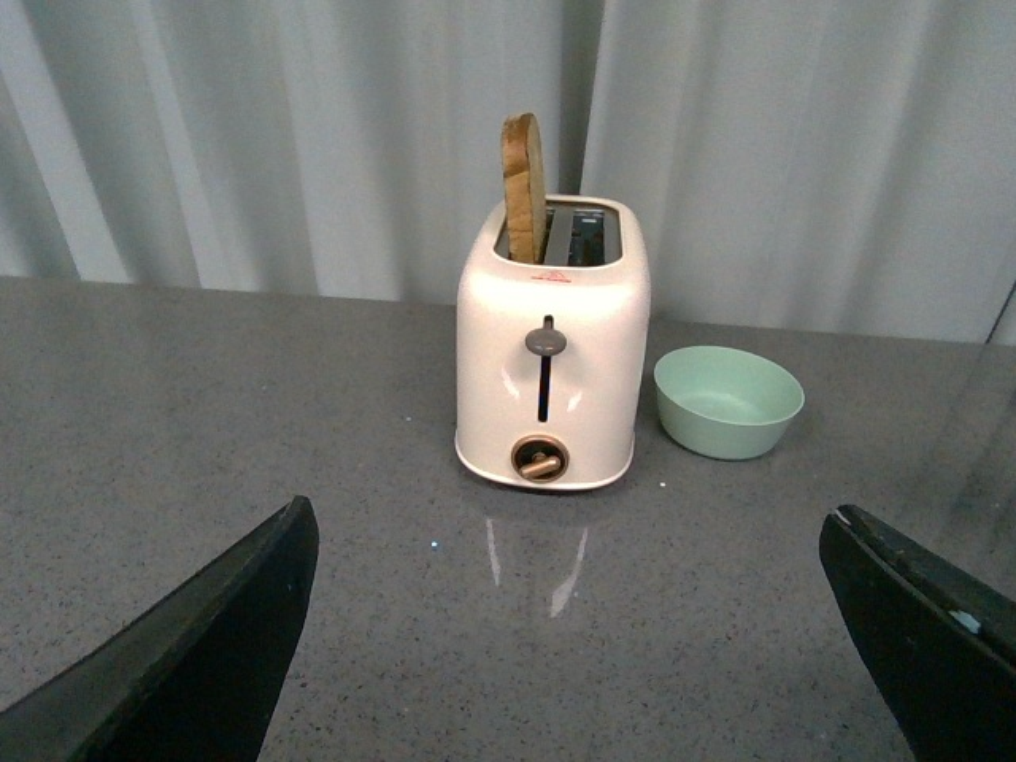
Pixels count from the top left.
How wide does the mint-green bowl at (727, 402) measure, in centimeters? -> approx. 11.3 cm
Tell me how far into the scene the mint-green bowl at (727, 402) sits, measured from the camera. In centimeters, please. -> approx. 57.3 cm
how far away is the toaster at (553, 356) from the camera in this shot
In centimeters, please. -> approx. 38.6 cm
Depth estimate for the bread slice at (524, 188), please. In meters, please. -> approx. 0.415 m
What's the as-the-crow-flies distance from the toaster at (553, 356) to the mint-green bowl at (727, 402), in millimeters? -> approx. 255 mm
